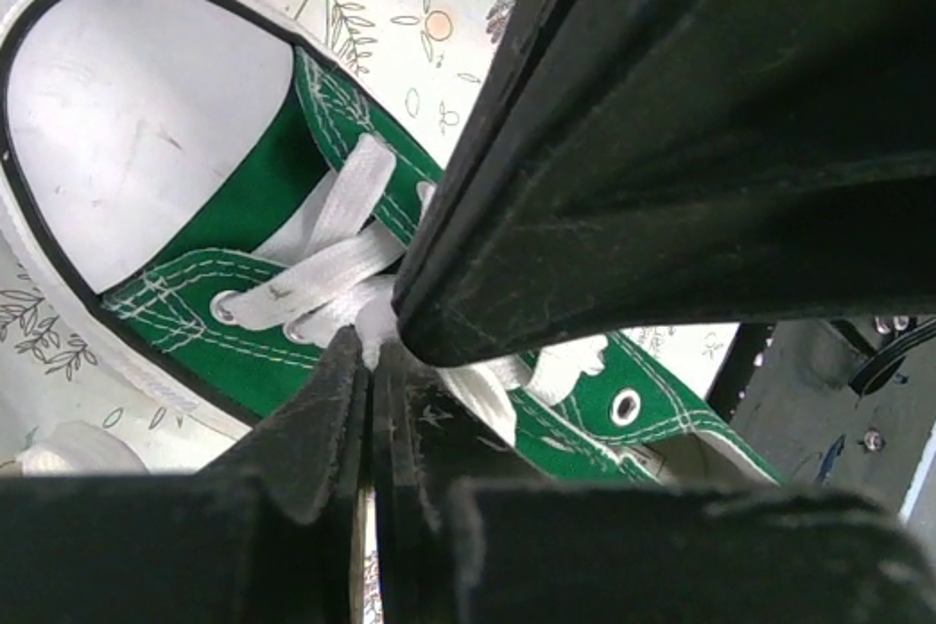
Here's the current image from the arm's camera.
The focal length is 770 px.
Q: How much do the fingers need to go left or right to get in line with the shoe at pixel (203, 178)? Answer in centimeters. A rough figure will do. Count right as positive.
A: -4
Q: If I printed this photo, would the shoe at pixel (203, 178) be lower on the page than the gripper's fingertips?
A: no
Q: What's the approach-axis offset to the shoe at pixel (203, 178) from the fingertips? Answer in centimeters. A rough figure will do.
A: 3
